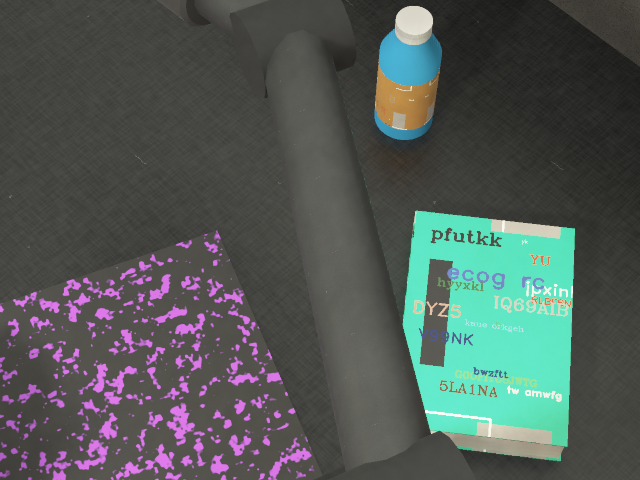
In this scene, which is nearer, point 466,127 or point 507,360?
point 507,360

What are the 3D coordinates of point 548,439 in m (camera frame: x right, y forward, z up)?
(0.171, 1.006, -0.149)

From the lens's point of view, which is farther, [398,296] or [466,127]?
[466,127]

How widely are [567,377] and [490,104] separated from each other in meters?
0.28

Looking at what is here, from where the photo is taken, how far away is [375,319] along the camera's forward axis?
2.298ft

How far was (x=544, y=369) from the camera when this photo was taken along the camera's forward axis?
3.396ft

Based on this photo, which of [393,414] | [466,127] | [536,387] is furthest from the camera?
[466,127]

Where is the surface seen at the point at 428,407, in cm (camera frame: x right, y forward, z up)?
(8.2, 101.8, -12.7)

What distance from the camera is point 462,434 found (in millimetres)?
1014

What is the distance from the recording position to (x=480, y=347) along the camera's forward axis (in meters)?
1.04

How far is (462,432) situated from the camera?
1008 millimetres

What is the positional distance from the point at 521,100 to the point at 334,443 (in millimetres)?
368

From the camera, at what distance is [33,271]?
1108mm

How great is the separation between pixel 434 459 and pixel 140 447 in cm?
44.3

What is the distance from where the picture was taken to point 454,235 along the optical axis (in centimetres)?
109.5

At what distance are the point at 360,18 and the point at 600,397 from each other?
42.2 centimetres

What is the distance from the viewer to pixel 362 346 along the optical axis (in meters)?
0.69

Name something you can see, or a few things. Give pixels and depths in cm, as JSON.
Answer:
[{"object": "book", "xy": [492, 331], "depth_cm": 105.1}]
